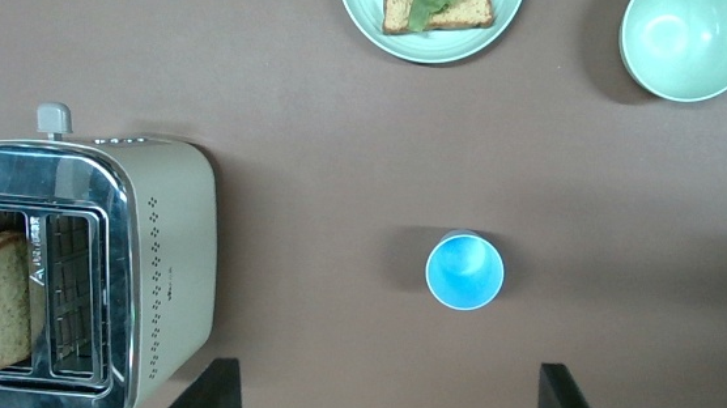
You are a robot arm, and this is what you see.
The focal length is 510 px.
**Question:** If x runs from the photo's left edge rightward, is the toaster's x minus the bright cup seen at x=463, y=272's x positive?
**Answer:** no

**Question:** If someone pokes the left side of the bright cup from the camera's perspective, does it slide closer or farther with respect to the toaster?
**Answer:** farther

